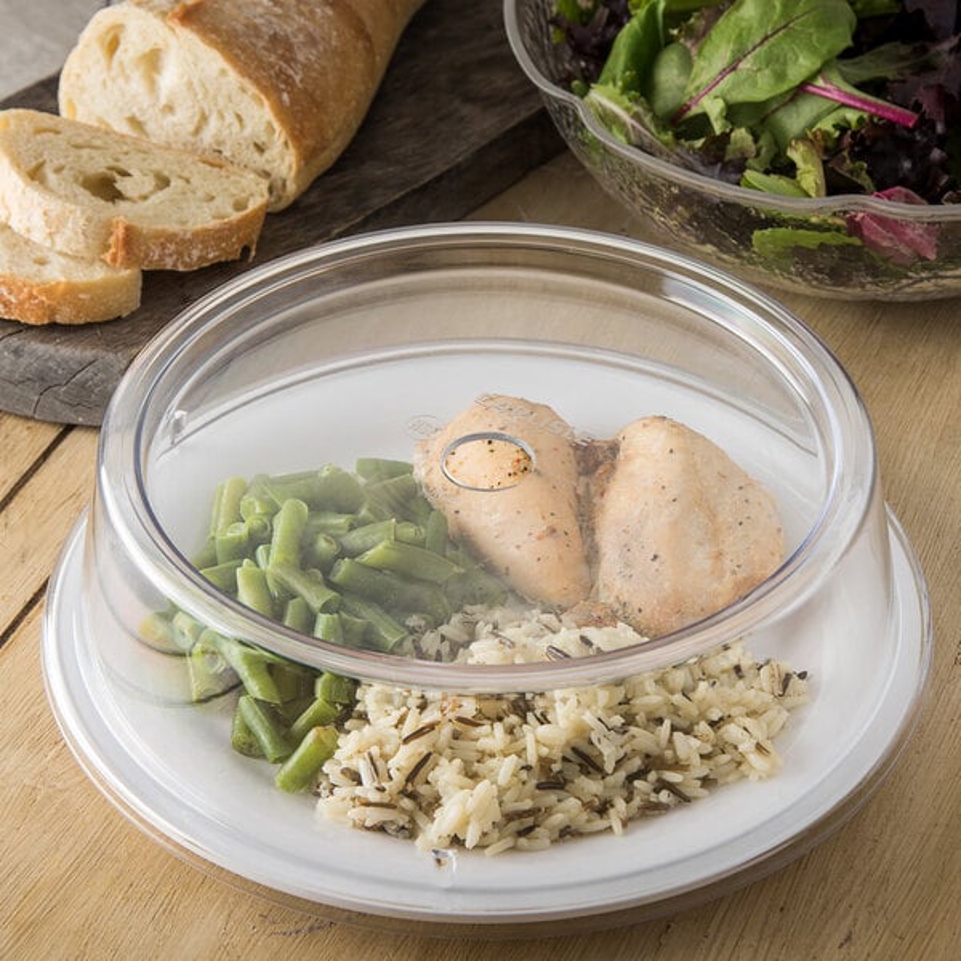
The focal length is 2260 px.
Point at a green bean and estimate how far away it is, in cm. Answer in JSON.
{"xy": [409, 561], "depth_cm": 68.8}
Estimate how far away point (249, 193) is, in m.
0.937
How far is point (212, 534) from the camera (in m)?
0.702
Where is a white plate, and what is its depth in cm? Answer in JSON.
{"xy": [479, 888], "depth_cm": 61.4}
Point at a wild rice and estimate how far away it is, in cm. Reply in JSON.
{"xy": [553, 739], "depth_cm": 62.2}
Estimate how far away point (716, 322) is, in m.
0.749
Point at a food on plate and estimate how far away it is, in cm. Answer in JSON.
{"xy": [497, 611], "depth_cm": 68.4}
